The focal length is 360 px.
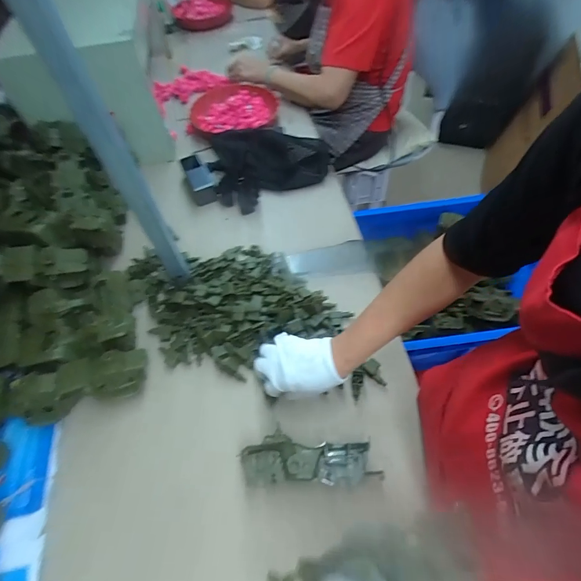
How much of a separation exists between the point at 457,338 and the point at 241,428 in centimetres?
44.6

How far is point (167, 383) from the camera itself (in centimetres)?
59.9

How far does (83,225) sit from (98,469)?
1.301 feet

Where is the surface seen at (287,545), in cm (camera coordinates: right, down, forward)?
(-0.5, 36.8, 51.8)

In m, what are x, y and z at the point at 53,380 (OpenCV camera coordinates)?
(-0.357, 0.135, 0.542)

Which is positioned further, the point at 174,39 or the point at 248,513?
the point at 174,39

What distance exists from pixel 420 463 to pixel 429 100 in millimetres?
1704

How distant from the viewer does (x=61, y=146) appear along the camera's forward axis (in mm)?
788

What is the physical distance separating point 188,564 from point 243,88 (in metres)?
1.108

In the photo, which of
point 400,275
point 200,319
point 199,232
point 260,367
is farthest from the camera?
point 199,232

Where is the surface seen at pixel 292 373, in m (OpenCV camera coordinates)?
(0.003, 0.113, 0.493)

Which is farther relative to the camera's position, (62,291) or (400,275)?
(62,291)

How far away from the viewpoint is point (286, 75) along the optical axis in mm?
983

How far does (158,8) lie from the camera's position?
1.214 meters

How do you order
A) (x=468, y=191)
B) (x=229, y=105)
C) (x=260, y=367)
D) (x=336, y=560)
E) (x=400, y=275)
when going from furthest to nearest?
1. (x=468, y=191)
2. (x=229, y=105)
3. (x=260, y=367)
4. (x=400, y=275)
5. (x=336, y=560)

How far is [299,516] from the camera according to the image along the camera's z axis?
1.750 ft

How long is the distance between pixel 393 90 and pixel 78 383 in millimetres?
1087

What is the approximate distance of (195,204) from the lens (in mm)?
838

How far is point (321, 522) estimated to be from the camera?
526mm

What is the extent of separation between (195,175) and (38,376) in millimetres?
532

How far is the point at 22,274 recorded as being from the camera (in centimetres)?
61.7

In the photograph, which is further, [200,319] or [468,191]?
[468,191]

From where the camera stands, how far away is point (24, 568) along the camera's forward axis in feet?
1.532
